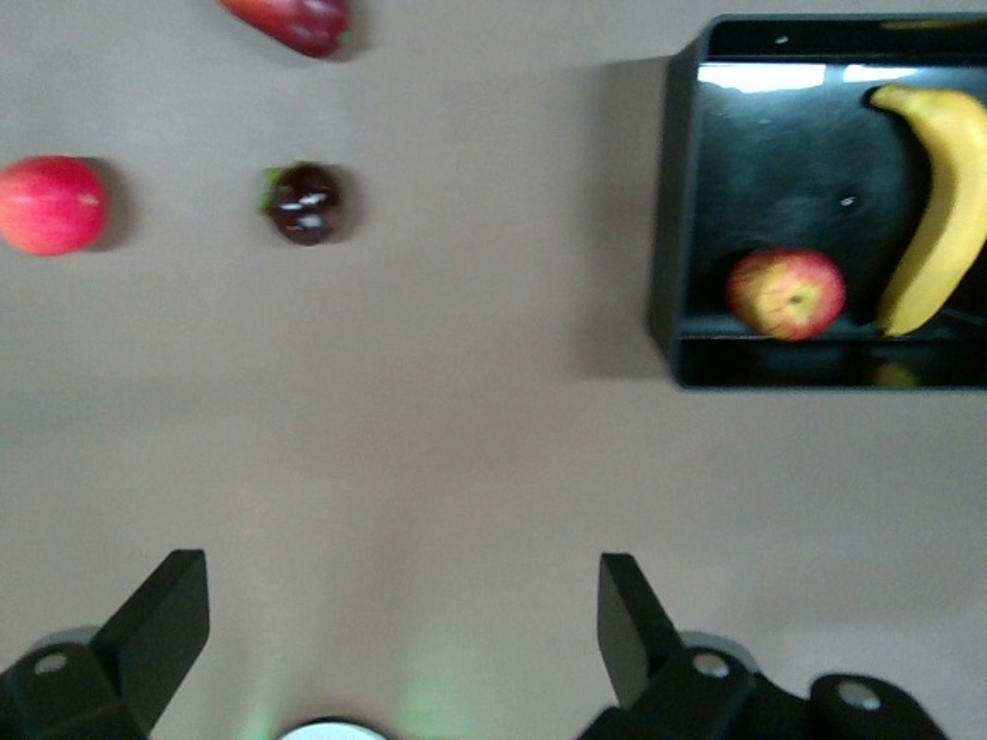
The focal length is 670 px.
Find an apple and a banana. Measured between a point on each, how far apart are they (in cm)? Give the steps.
Apple: pixel (785, 290), depth ≈ 47.3 cm
Banana: pixel (936, 209), depth ≈ 49.5 cm
Offset across the image ≈ 14.0 cm
Depth offset = 49.5 - 47.3 = 2.2 cm
Distance = √(offset across the image² + depth offset²) = √(14.0² + 2.2²) = 14.2 cm
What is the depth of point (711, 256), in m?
0.534
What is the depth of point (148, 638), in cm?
12.1
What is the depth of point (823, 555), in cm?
60.8
